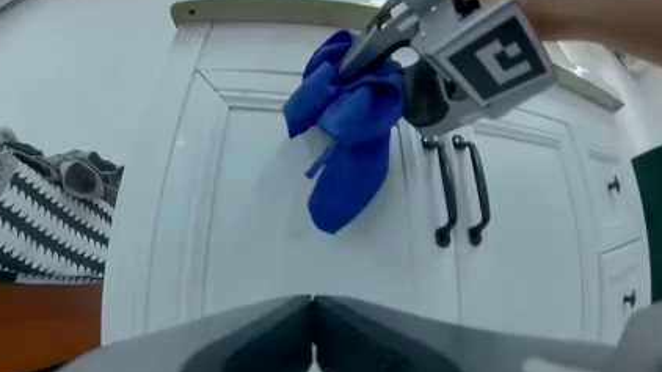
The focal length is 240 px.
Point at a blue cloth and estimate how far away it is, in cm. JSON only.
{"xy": [358, 113], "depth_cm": 18.3}
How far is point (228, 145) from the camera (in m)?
0.230
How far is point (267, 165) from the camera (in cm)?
22.7
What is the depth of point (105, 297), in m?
0.168
